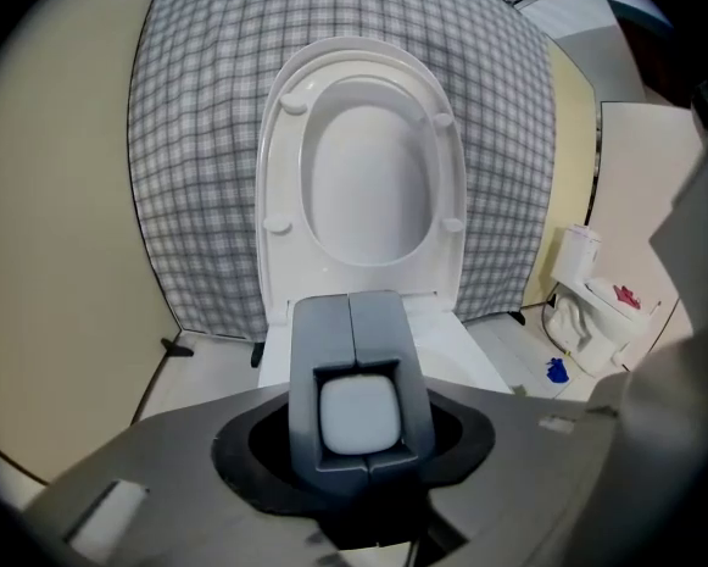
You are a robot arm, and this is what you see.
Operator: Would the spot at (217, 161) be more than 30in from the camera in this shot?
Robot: No
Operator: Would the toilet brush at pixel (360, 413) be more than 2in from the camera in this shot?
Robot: Yes
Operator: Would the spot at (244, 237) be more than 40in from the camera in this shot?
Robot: No
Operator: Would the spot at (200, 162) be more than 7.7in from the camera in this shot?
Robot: Yes
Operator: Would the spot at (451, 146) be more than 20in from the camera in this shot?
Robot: No
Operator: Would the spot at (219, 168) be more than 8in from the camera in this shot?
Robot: Yes
